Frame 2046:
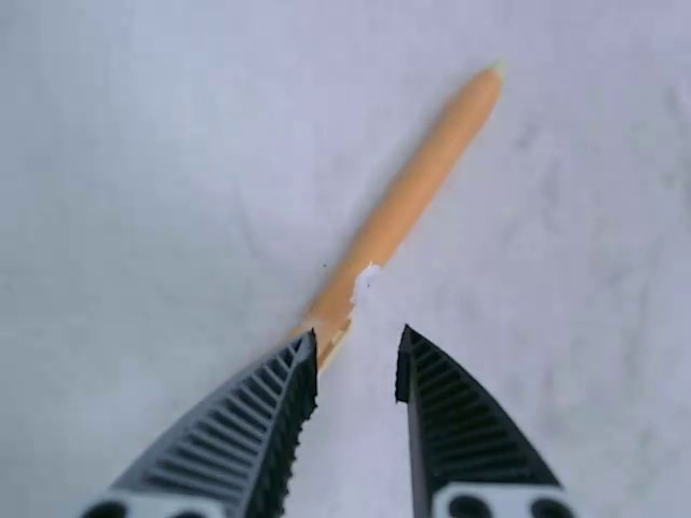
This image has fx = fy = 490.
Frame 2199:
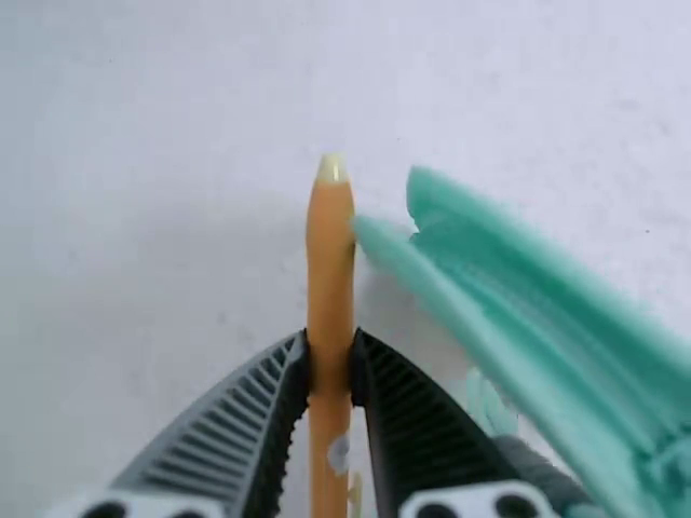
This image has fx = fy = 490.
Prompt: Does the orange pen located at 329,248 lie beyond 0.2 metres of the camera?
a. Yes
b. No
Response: b

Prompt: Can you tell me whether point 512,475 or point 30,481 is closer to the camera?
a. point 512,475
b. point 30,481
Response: a

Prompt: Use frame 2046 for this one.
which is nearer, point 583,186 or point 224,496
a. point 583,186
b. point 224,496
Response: b

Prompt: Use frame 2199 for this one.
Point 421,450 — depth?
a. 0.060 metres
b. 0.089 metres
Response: b

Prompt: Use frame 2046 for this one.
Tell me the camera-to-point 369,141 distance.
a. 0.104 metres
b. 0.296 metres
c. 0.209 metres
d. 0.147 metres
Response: d

